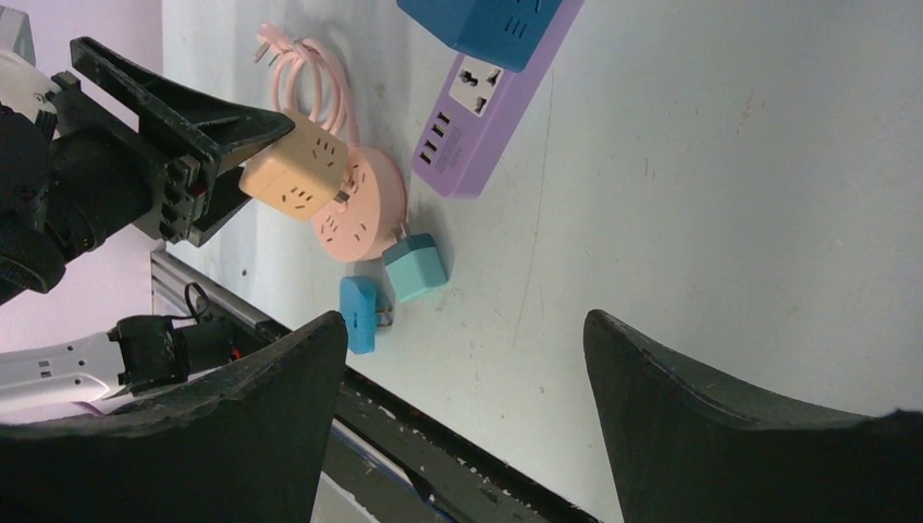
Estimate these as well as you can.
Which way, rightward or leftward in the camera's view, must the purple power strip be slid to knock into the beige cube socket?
leftward
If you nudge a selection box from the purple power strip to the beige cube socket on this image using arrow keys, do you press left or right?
left
